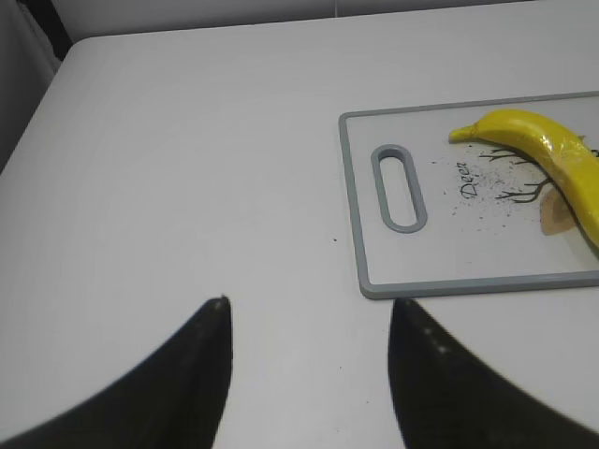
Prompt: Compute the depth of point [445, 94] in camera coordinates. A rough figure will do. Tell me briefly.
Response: 52 cm from the camera.

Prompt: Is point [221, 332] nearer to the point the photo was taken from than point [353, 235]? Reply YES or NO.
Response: YES

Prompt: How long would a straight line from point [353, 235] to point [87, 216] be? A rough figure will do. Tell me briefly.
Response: Estimated: 26 cm.

